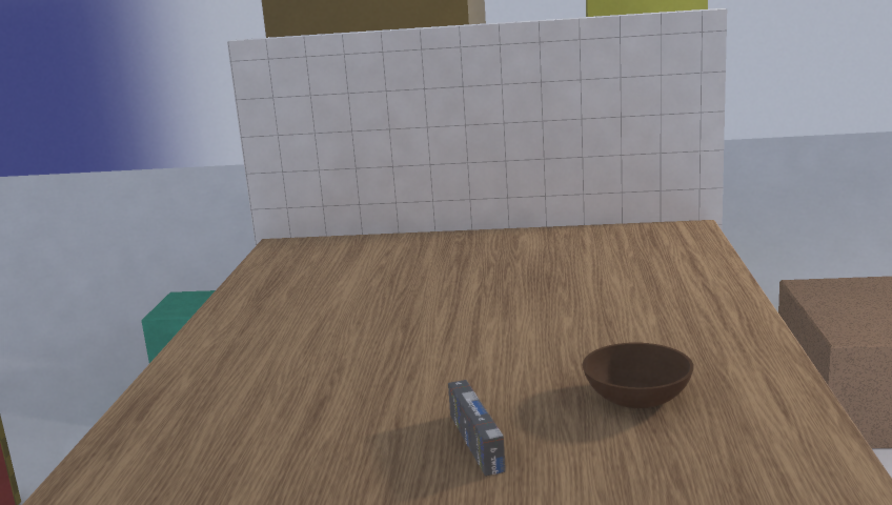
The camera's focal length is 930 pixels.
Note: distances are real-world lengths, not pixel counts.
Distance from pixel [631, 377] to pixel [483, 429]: 191 mm
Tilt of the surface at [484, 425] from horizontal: 0 deg
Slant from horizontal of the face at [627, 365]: 51 deg
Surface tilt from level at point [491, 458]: 90 deg
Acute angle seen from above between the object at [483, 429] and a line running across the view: 75 deg
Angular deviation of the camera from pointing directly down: 72 deg
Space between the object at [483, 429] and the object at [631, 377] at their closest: 100 mm
